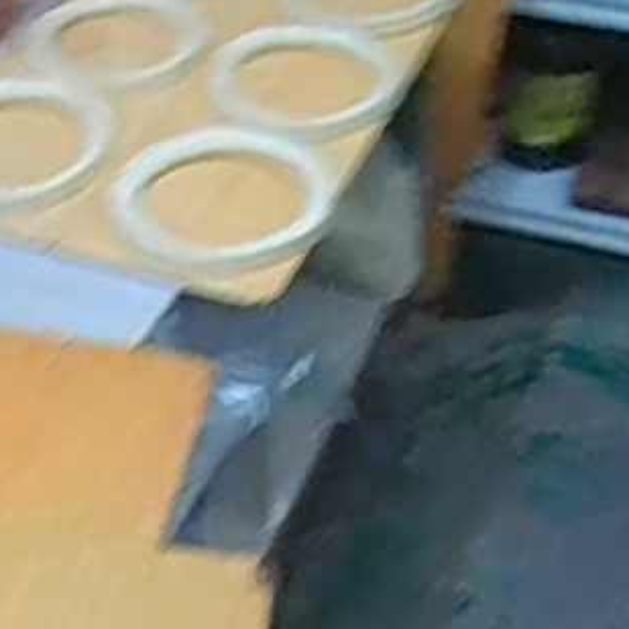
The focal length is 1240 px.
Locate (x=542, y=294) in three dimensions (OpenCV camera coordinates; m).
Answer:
(0.407, -0.037, 2.267)

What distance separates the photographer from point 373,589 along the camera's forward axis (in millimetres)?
1649

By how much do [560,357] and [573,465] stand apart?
27.0 centimetres

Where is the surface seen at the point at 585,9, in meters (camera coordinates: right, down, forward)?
(0.438, -0.497, 2.054)

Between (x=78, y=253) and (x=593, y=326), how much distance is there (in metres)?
1.30

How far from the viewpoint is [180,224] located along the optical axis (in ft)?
3.47

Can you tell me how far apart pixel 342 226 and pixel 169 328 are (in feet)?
2.79

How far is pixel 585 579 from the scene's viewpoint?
5.577 feet

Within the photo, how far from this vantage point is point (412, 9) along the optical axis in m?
1.32

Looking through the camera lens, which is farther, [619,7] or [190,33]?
[619,7]

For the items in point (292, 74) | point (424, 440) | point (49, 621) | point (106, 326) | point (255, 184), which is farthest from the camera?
point (424, 440)

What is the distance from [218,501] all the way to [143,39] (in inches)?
23.47

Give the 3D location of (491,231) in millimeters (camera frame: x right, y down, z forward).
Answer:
(316, -150, 2257)

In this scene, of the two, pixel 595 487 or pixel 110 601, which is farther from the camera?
pixel 595 487

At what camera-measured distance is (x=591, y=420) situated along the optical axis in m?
2.01

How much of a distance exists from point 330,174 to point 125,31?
0.33 meters

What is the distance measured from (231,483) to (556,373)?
0.71 m

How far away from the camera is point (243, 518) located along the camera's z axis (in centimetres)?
158.1

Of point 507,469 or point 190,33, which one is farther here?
point 507,469

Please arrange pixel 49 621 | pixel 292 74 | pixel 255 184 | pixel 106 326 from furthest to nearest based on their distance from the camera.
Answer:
pixel 292 74, pixel 255 184, pixel 106 326, pixel 49 621

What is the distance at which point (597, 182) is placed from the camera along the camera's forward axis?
2.38m

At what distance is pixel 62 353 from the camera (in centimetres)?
97.0

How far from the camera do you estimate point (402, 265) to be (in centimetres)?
188.4
